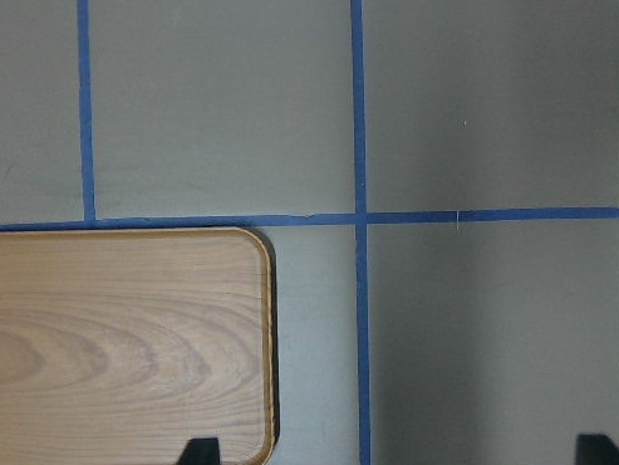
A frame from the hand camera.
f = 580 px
### The spot at column 362, row 0 — depth, in inches?
20.5

### From where this photo was taken, how far away is the spot at column 544, row 174, in inches?
20.3

### Checking: how far is the spot at column 0, row 246 from my camera right now, in inches?
21.4

